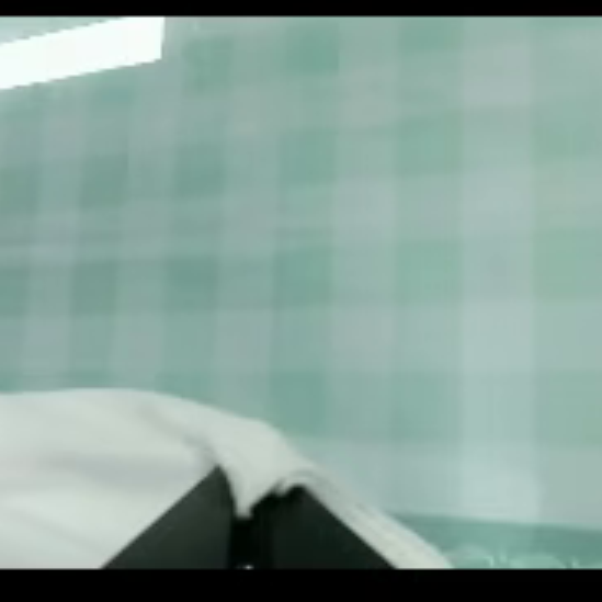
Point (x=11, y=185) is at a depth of 0.58m.
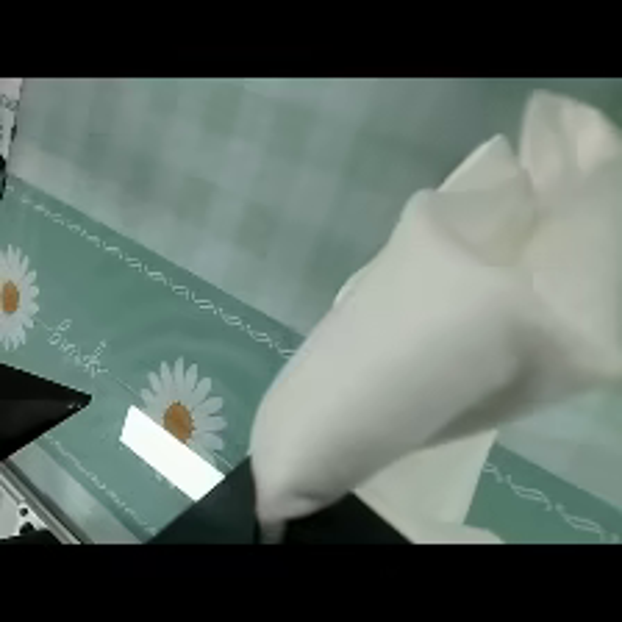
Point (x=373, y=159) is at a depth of 0.45m.
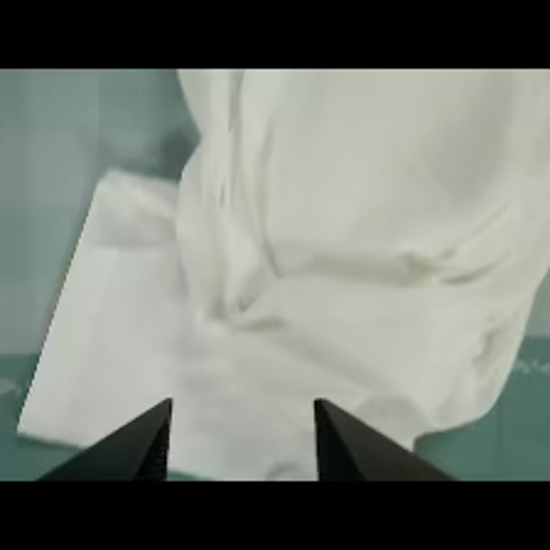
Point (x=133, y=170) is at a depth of 0.34m.
